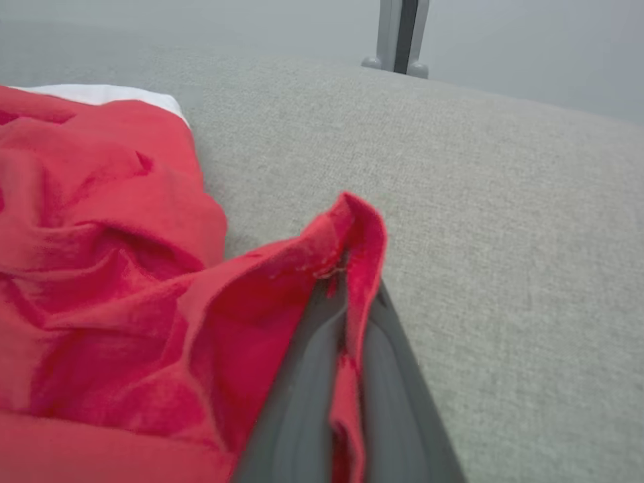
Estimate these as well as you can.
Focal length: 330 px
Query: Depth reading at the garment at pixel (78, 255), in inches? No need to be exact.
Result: 5
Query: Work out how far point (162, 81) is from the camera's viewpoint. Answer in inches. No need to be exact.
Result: 11
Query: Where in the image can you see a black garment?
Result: no black garment visible
